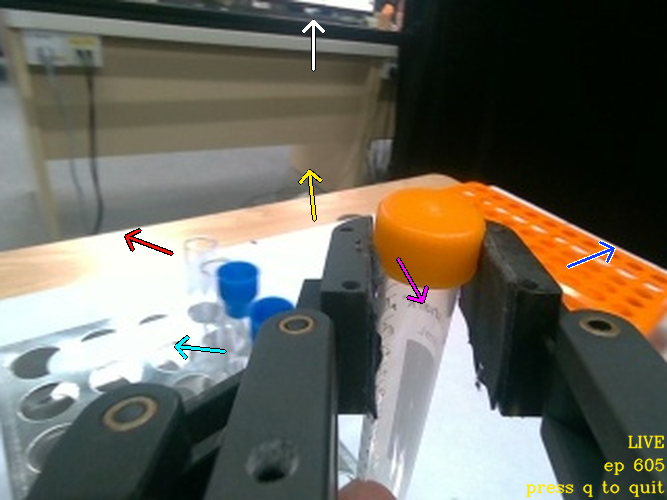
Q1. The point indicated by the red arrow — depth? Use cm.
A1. approximately 46.1 centimetres

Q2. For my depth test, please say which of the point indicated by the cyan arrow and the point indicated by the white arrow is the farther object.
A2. the point indicated by the white arrow

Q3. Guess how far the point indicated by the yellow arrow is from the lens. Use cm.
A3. approximately 227.5 centimetres

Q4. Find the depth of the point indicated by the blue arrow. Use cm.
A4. approximately 41.7 centimetres

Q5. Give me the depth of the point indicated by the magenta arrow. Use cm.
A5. approximately 9.7 centimetres

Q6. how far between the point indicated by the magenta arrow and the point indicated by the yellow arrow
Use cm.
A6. approximately 221.9 centimetres

